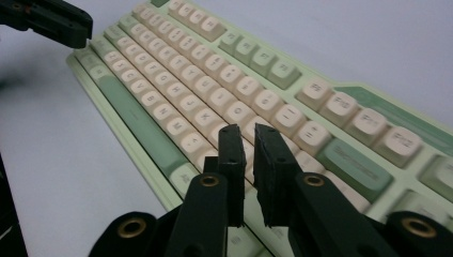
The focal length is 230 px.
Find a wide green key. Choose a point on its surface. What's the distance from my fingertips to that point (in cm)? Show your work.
Where the fingertips would meet: at (244, 141), depth: about 11.2 cm
Wide green key: at (354, 163), depth: about 12.7 cm
Forward = object depth - fingertip depth = 12.7 - 11.2 = 1.5 cm
Right of the fingertips: about 6.2 cm
Down from the fingertips: about 1.3 cm
Straight-line distance = sqrt(forward^2 + right^2 + down^2) = sqrt(1.5^2 + 6.2^2 + 1.3^2) = 6.5 cm
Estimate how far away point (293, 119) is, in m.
0.148
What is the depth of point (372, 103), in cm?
14.9
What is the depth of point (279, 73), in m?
0.167
